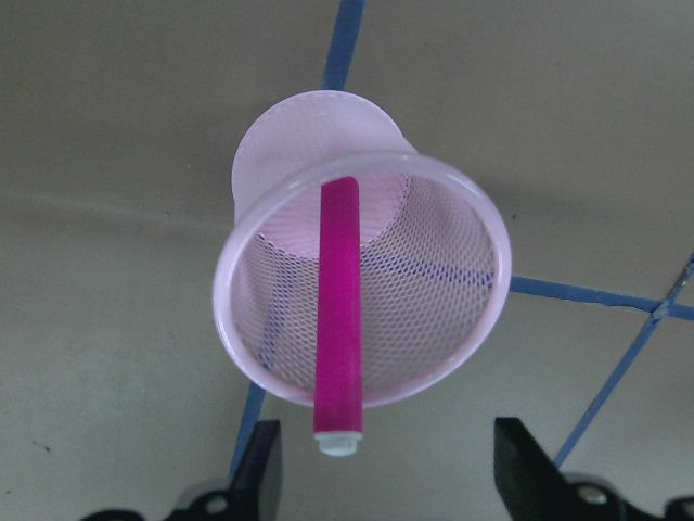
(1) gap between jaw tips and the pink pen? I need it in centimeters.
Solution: 4.0
